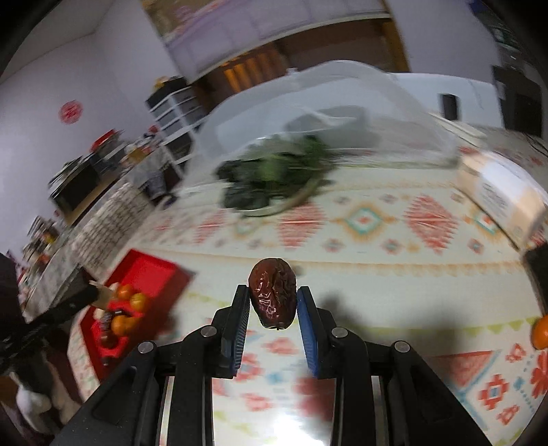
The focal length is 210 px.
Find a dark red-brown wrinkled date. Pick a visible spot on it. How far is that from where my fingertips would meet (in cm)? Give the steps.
Where the fingertips would meet: pixel (272, 294), depth ≈ 12.9 cm
Dark red-brown wrinkled date: pixel (273, 296), depth ≈ 10.9 cm
Ahead = object depth − fingertip depth = 10.9 − 12.9 = -2.0 cm
Right of the fingertips ≈ 0.0 cm
Down from the fingertips ≈ -0.4 cm
Total distance = √(ahead² + right² + down²) = √((-2.0)² + 0.0² + (-0.4)²) = 2.0 cm
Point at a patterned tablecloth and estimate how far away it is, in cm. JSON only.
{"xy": [376, 219], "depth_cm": 24.5}
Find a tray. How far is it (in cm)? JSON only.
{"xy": [150, 270], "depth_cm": 36.4}
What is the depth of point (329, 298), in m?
0.200
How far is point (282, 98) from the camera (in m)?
0.417
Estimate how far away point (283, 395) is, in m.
0.145
